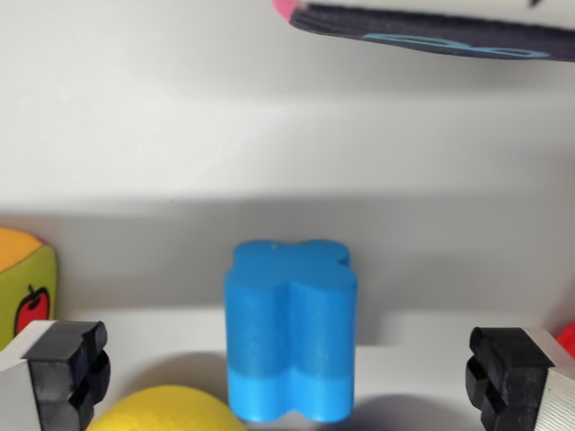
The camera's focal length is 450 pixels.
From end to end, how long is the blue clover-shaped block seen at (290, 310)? about 47 mm
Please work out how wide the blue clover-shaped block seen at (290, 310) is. about 33 mm
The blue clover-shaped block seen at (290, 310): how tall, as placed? about 38 mm
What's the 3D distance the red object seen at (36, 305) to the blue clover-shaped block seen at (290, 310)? about 77 mm
